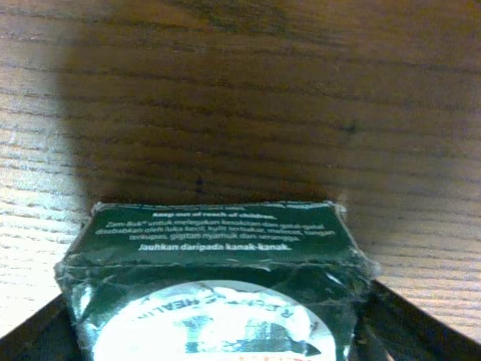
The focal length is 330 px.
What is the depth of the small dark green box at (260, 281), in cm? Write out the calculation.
Physical size ≈ 6.2 cm
Endpoints: (57, 281), (370, 281)
Size in pixels = 370 - 57 = 313 px
Distance from the camera = focal length × physical size / size in pixels = 330 × 6.2 / 313 = 6.5 cm
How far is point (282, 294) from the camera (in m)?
0.06
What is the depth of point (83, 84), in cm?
7.1
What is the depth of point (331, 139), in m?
0.08
